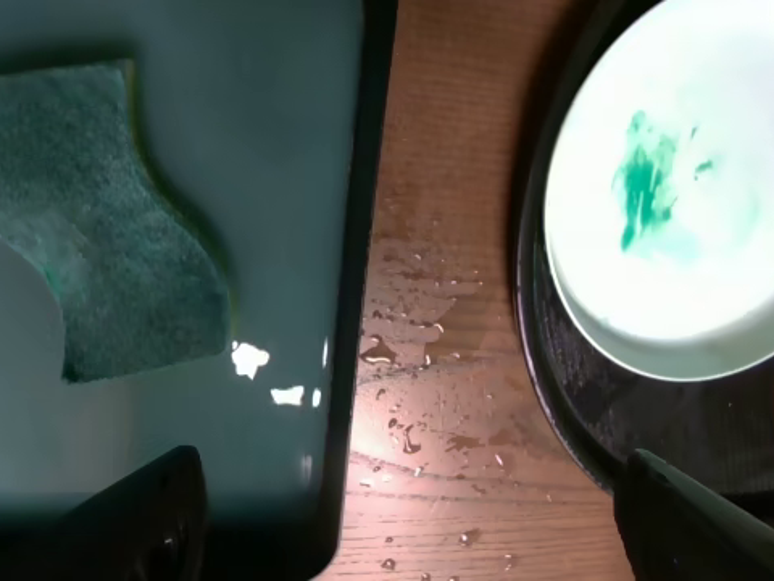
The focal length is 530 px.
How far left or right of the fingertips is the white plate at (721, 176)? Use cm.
Should be 15.3 cm right.
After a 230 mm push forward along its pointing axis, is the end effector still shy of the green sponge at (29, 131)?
No.
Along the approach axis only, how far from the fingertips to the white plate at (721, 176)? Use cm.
18.5 cm.
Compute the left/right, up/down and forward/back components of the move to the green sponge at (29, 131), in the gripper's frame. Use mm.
It's 130 mm left, 43 mm up and 112 mm forward in the gripper's frame.
